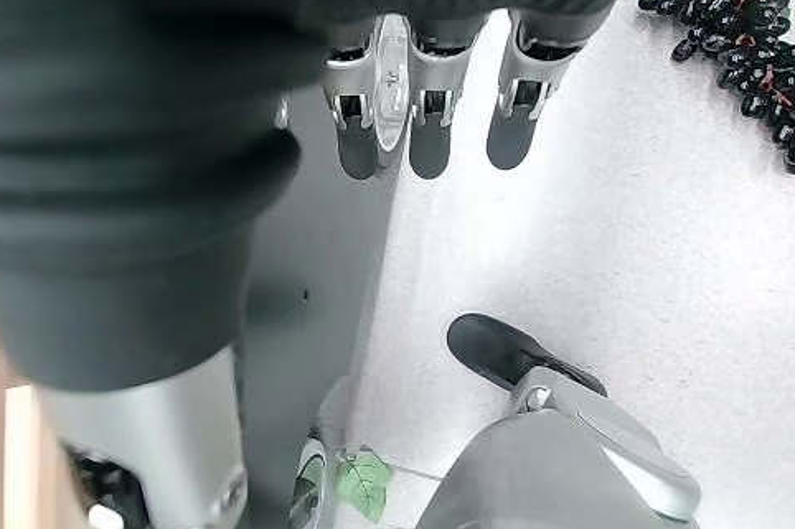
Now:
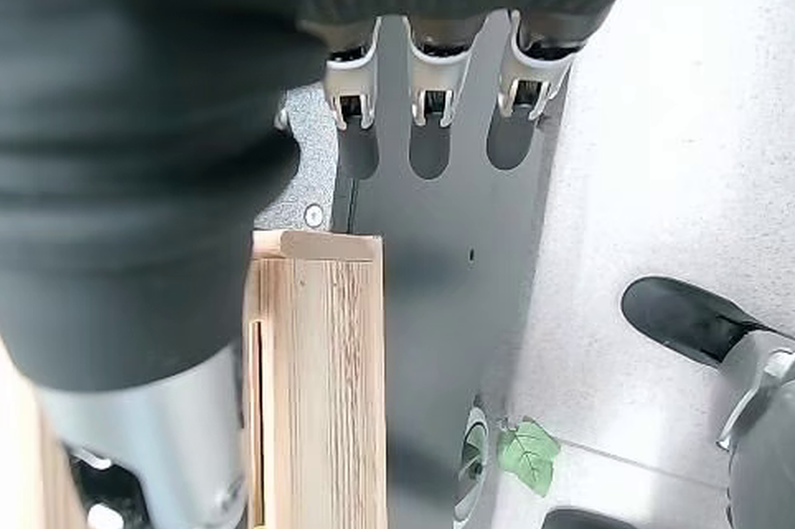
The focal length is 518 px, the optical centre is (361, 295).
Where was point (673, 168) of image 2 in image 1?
[488, 221]
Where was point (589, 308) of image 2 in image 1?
[420, 341]
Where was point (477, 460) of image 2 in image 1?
[313, 493]
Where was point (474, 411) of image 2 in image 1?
[311, 444]
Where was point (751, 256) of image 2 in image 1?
[546, 299]
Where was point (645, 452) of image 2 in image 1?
hidden
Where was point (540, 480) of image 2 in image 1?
[374, 507]
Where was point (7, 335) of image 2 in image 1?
on the gripper
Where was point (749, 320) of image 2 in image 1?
[543, 353]
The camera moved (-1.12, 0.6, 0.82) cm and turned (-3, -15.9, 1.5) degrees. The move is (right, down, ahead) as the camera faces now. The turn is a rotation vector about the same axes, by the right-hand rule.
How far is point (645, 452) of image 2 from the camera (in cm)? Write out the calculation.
In image 1: hidden, so can't triangulate
Depth by eye: about 57.5 cm
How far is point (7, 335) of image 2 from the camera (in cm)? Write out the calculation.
In image 1: it moves with the camera, so can't triangulate
Depth by eye: about 6.2 cm
